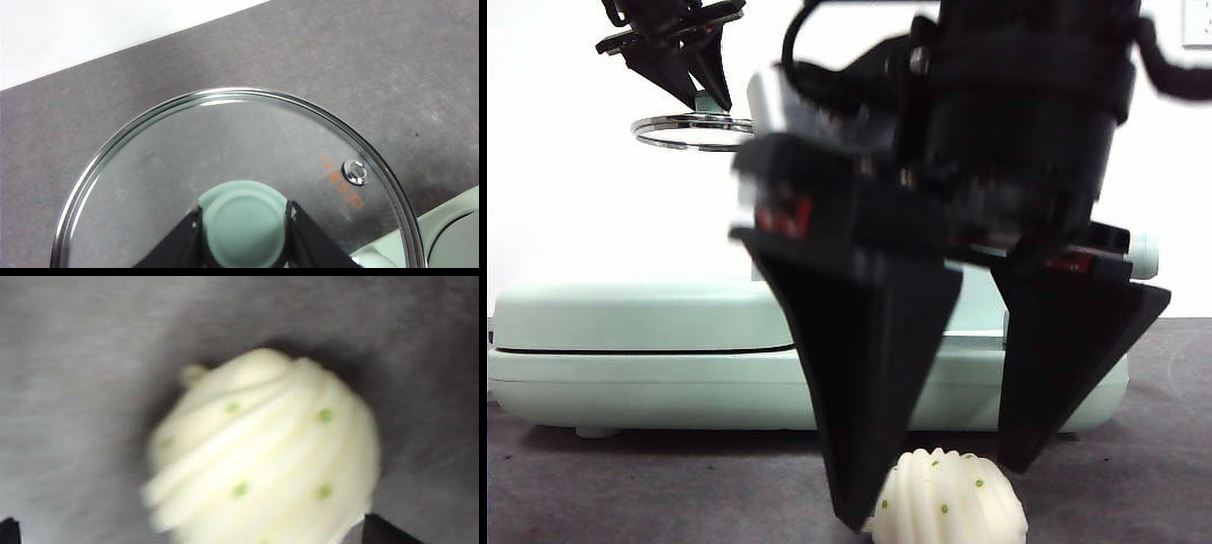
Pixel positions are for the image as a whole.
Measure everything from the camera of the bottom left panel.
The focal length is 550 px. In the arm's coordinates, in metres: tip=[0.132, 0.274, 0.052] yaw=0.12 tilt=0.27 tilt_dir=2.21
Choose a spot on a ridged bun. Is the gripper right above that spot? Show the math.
Ridged bun: pixel (265, 464)
Spot straight below the gripper: (196, 531)
Offset right in the picture ≈ 0.015 m
Offset up in the picture ≈ 0.016 m
Picture right, in the arm's axes = (cos(yaw), sin(yaw)) = (cos(0.12), sin(0.12)) = (0.993, 0.120)
Picture up, in the arm's axes = (-sin(yaw), cos(yaw)) = (-0.120, 0.993)
Move = offset right × picture right + offset up × picture up = 0.015 × (0.993, 0.120) + 0.016 × (-0.120, 0.993) = (0.013, 0.018) m
Target = tip + move = (0.132, 0.274) + (0.013, 0.018) = (0.145, 0.292) m
Distance to move = √(0.013² + 0.018²) = 0.022 m
Lined up (within 0.02 m)? 0.022 ≥ 0.02, so no
